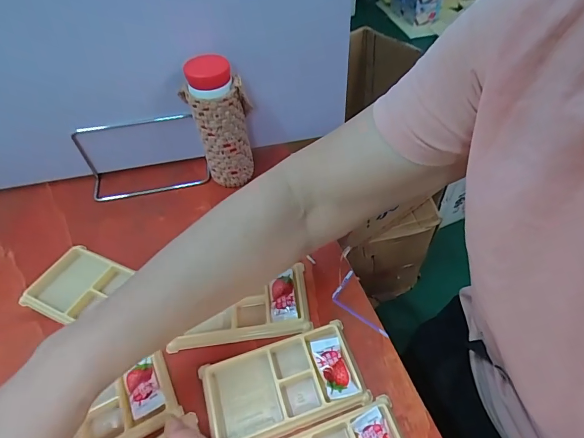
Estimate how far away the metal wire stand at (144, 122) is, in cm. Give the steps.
Edges: (70, 137), (191, 115)
True span ≈ 15.5 cm
Span in the image = √((191 − 70)² + (137 − 115)²) = 123 px
Focal length ≈ 380 px
Distance from the camera = focal length × true span / span in the image = 380 × 15.5 / 123 = 47.9 cm
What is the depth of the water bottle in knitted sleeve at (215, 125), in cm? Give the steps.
Edges: (196, 56), (246, 183)
True span ≈ 16.5 cm
Span in the image = √((246 − 196)² + (183 − 56)²) = 136 px
Distance from the camera = focal length × true span / span in the image = 380 × 16.5 / 136 = 46.1 cm
